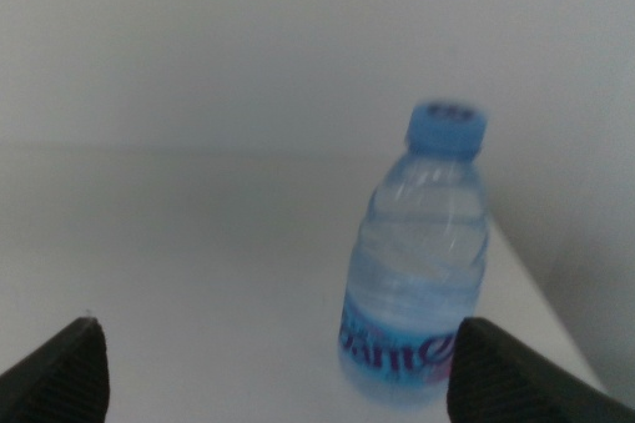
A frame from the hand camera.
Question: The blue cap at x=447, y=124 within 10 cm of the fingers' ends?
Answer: Nope.

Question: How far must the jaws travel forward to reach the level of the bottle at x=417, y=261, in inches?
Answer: 5.3 in.

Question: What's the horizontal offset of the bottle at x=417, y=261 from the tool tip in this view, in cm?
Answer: 7.0 cm right.

